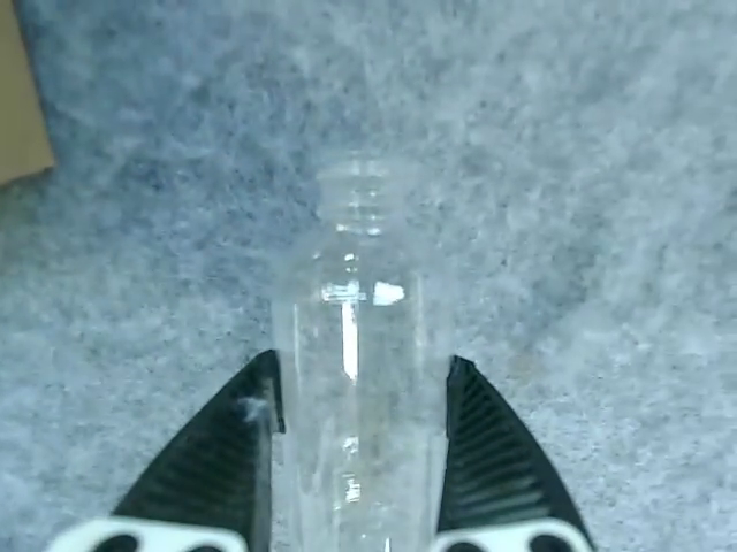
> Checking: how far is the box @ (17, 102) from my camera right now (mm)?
114 mm
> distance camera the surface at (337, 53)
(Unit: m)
0.120 m
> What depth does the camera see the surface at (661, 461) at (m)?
0.164 m
